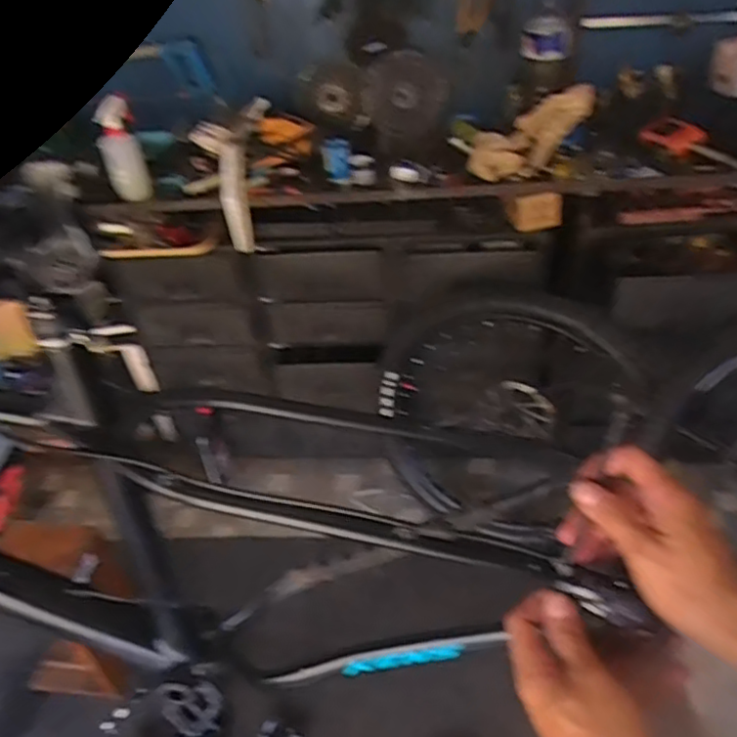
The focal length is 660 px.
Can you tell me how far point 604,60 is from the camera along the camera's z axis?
1.490m

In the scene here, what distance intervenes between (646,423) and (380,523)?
118.0 centimetres

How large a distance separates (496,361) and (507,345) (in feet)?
0.168

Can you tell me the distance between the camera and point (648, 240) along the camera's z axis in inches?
59.11

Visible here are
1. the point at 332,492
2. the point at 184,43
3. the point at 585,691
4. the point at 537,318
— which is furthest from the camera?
the point at 332,492

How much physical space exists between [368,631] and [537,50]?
153.4 centimetres

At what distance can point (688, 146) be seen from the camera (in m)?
1.398

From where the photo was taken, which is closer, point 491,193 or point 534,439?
point 491,193

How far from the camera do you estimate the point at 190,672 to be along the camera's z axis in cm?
70.4

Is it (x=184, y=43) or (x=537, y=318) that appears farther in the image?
(x=184, y=43)

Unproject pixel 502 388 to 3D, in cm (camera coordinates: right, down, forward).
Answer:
(33.1, 4.9, 161.5)

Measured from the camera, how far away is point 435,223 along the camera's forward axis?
1.521 m

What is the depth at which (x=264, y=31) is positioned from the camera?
1.556 m

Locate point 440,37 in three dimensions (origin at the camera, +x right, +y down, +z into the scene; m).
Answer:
(0.168, -0.776, 1.538)

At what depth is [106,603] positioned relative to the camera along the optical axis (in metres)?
0.703

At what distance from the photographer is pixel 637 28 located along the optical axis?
4.825ft

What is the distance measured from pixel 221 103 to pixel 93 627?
138.9cm

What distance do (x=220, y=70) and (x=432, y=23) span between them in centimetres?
53.5

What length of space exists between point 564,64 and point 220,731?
1.647 meters

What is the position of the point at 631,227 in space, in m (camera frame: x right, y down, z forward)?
(0.592, -0.317, 1.473)

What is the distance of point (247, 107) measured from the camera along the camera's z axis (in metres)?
1.682

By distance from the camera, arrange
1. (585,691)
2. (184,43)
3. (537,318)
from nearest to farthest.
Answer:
(585,691), (537,318), (184,43)

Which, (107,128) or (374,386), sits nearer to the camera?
(107,128)
